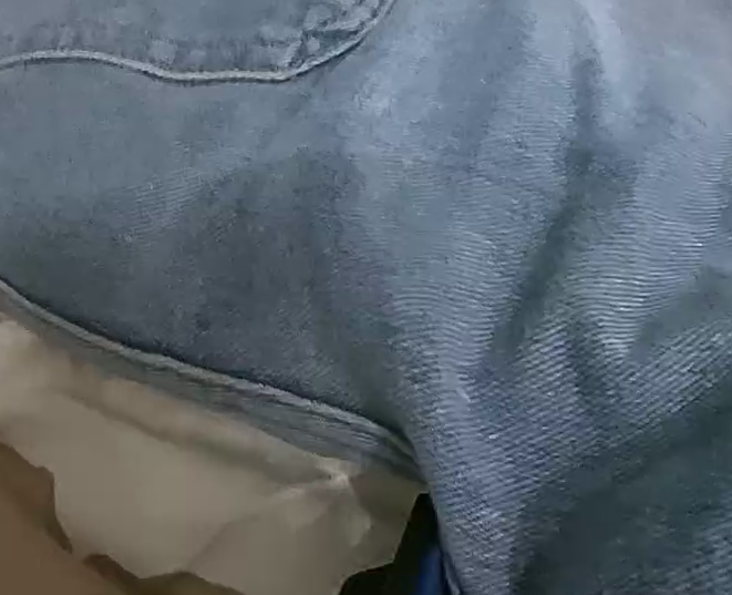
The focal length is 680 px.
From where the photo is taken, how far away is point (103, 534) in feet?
0.449

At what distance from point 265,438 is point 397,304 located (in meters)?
0.038

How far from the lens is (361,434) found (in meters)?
0.125

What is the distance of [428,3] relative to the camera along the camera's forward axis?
0.160m

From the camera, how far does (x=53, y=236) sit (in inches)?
6.00

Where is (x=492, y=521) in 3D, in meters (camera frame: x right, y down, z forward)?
(0.020, 0.036, 0.105)

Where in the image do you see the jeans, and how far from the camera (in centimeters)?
(599, 222), 13.0 centimeters

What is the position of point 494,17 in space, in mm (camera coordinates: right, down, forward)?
(29, -69, 156)

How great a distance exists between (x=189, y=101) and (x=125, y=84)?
23 mm

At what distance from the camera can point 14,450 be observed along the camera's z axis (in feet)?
0.487

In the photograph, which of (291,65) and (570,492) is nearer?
(570,492)

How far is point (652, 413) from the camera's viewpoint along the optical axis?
105mm

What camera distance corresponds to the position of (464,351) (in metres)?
0.122

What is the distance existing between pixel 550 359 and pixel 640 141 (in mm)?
59

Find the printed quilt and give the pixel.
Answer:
(23, 488)

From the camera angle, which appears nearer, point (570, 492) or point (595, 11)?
point (570, 492)

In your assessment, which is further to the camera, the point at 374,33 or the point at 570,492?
the point at 374,33

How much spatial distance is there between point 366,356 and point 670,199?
2.78 inches

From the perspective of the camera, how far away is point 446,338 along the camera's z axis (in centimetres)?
12.4
